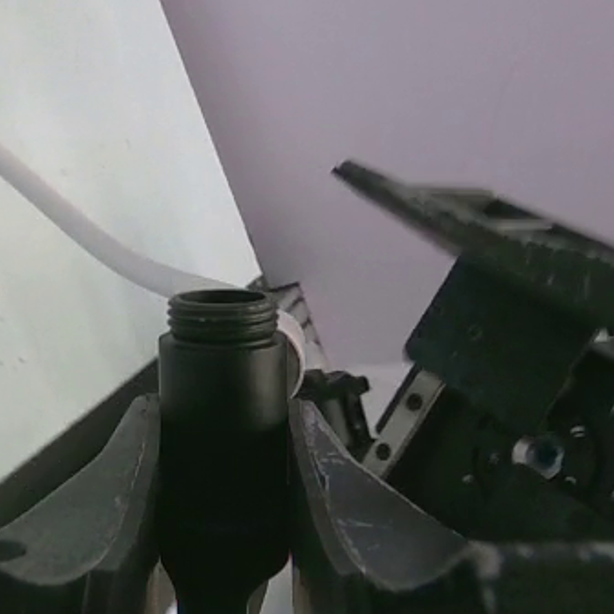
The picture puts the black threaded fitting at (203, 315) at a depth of 0.128 metres.
